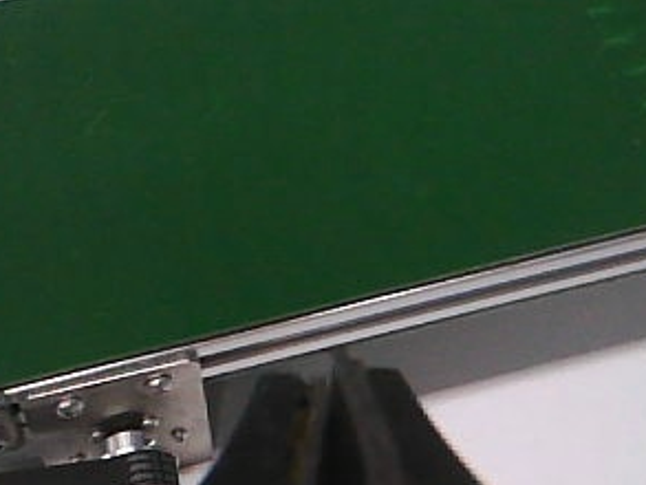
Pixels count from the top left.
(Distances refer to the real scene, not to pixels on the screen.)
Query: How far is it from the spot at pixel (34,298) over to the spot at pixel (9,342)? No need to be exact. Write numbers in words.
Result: fifteen millimetres
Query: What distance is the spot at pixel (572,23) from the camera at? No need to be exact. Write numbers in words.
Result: three hundred sixty-eight millimetres
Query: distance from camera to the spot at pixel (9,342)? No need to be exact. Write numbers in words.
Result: three hundred two millimetres
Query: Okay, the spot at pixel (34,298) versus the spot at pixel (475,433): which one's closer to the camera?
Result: the spot at pixel (34,298)
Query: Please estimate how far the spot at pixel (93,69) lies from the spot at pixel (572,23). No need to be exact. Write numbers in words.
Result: one hundred sixty-three millimetres
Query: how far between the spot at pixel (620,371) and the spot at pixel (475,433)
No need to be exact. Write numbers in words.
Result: fifty-six millimetres
